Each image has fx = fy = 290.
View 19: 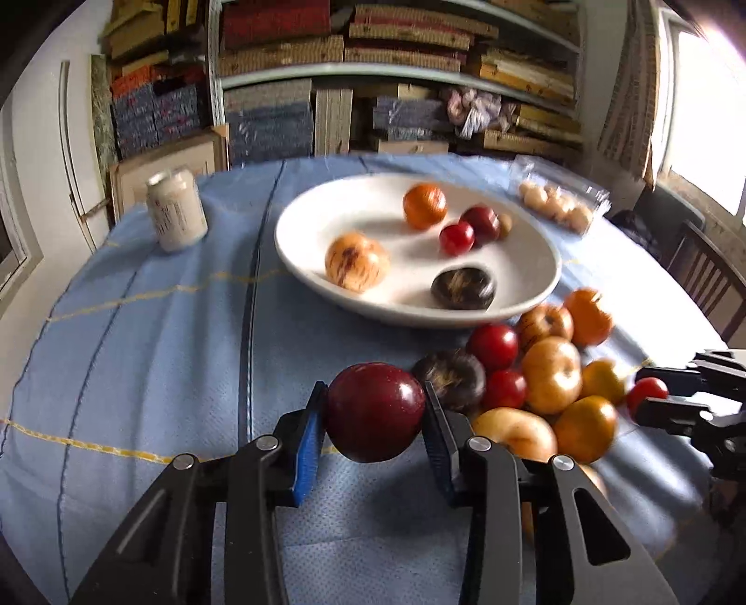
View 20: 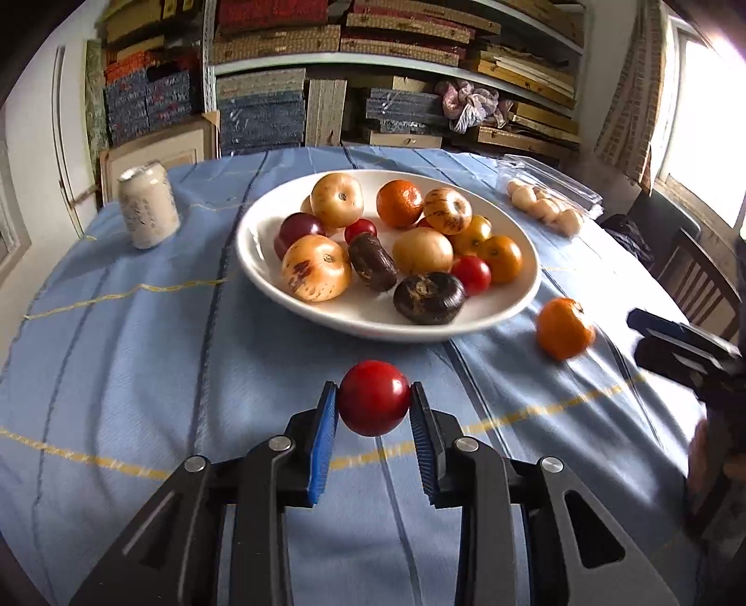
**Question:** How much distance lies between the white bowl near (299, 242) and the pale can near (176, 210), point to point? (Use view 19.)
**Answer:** Just about 15.5 cm.

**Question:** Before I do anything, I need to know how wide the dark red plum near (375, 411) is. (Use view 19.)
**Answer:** Best guess: 3.7 cm.

